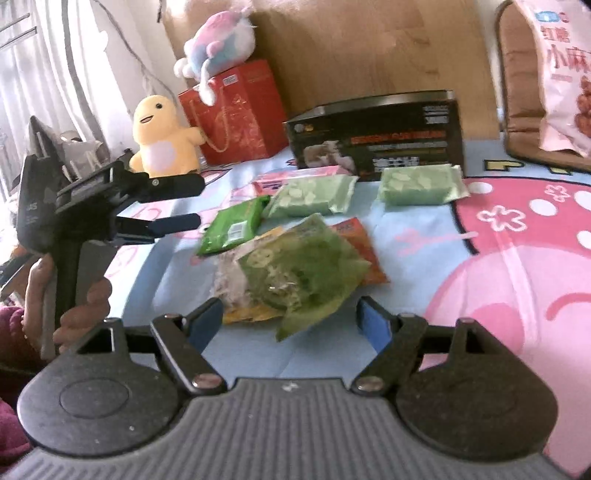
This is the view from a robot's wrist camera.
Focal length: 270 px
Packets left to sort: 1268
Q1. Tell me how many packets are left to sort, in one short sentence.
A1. There are 1268 packets left to sort.

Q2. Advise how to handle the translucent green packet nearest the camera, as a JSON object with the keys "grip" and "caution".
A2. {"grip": "pinch an edge or corner gently between the jaws", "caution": "avoid squeezing hard, as the thin wrapper could tear or its contents could be crushed"}

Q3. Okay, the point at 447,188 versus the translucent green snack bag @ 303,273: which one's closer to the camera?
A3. I'd say the translucent green snack bag @ 303,273.

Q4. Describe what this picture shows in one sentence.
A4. A gripper's two black jaws face a table with a colorful cartoon cloth, holding small packets, boxes and toys, while a hand holds another black gripper at the left.

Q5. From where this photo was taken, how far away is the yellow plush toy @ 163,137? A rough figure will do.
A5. The yellow plush toy @ 163,137 sits about 51 centimeters away.

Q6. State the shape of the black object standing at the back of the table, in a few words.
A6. A rectangular box.

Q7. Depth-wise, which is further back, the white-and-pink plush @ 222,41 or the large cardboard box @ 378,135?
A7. The white-and-pink plush is more distant.

